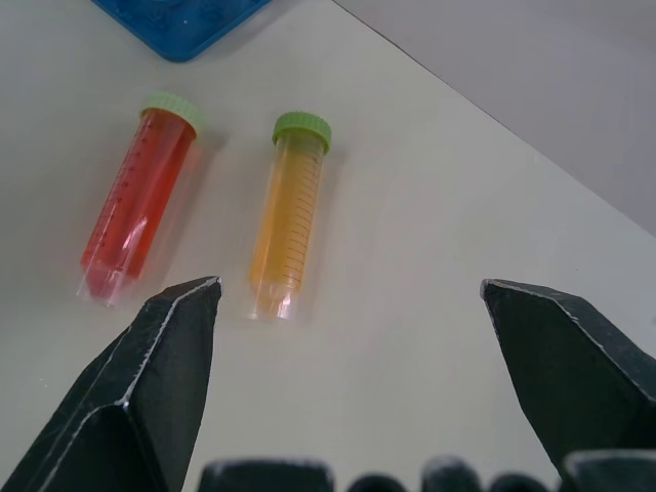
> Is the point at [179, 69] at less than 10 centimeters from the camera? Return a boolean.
false
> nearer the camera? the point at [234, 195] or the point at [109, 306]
the point at [109, 306]
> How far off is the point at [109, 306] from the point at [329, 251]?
roughly 11.8 centimeters
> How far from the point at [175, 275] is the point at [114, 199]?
roughly 4.9 centimeters
